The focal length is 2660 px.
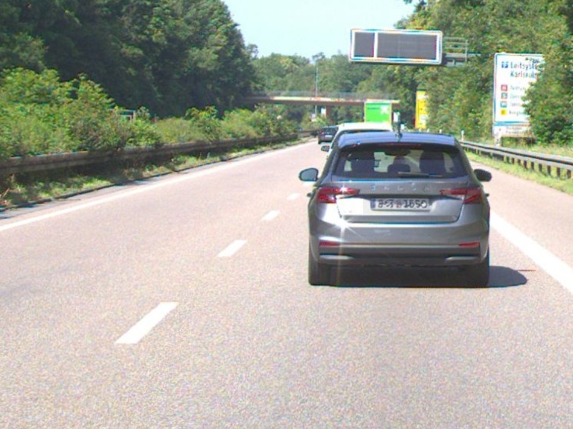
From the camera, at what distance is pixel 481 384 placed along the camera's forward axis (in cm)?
1558

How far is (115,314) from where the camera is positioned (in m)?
20.4

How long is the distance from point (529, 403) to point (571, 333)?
4.68 metres

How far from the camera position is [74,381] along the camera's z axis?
610 inches

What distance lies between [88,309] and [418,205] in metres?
3.69

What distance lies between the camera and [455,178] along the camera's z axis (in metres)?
23.4

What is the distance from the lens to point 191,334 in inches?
741

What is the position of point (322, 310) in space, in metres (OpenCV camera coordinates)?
(0.29, 0.76, 21.32)

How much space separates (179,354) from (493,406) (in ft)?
11.9

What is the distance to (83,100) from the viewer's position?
2610 inches

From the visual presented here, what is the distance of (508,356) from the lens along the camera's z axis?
17.2 meters

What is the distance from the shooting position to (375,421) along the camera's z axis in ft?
44.2

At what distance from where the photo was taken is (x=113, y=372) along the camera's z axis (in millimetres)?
16026

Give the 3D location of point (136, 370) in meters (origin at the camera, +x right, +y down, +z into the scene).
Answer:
(-0.90, 0.93, 16.08)

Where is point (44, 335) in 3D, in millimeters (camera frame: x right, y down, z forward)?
(-1687, 843, 18664)

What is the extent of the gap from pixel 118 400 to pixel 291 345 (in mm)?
3742

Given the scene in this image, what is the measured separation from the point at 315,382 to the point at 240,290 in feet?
26.7

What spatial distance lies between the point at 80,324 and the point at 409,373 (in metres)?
4.14
